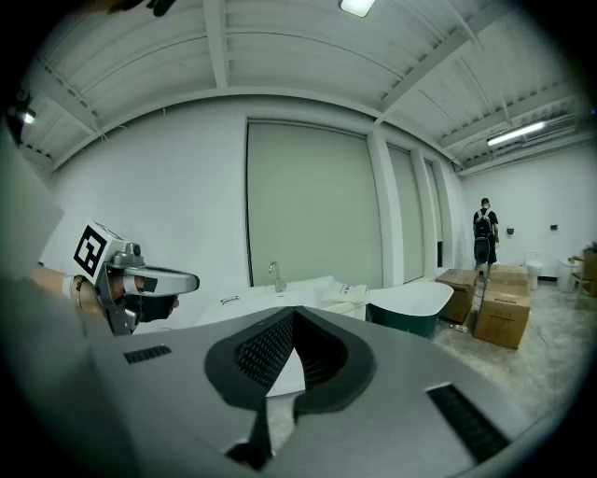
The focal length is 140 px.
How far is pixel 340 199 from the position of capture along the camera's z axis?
153.9 centimetres

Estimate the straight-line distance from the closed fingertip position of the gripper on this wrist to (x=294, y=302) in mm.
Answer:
1052

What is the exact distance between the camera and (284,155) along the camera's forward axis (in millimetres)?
1405

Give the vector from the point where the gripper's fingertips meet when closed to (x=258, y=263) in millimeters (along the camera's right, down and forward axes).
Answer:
(-364, 191, 1188)

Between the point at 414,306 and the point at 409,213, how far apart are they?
134.7 cm

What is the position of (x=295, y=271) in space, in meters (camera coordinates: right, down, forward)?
(-0.028, 0.330, 1.375)

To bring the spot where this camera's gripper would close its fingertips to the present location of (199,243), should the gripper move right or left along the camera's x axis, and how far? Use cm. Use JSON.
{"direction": "left", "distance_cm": 84.4}

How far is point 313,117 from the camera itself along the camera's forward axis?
1387mm

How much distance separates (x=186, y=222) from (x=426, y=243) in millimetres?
3175

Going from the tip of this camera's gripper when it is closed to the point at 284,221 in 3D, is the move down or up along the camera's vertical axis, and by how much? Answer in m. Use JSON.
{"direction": "up", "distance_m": 0.213}

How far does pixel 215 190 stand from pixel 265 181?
1.591 feet

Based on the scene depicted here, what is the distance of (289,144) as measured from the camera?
142.4 cm

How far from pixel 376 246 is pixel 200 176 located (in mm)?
2081

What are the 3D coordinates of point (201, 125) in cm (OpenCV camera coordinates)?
(-102.8, -120.4, 109.0)

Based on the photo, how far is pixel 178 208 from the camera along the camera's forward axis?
103.1 centimetres

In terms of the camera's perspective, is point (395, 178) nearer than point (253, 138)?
No

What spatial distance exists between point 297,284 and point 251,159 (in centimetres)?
132.8

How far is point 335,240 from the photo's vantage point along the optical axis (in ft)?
4.91

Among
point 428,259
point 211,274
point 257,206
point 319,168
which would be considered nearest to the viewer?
point 211,274

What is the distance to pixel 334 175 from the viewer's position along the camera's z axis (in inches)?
60.43

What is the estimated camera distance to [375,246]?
5.358 feet

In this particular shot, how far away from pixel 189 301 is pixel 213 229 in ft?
2.25

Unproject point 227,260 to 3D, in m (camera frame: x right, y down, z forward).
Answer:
(-0.605, 0.188, 1.119)

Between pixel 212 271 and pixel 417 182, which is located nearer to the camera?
pixel 212 271

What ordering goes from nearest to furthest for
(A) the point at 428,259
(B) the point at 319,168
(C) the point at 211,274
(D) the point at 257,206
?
1. (C) the point at 211,274
2. (D) the point at 257,206
3. (B) the point at 319,168
4. (A) the point at 428,259

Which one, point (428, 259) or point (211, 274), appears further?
point (428, 259)

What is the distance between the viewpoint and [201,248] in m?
1.07
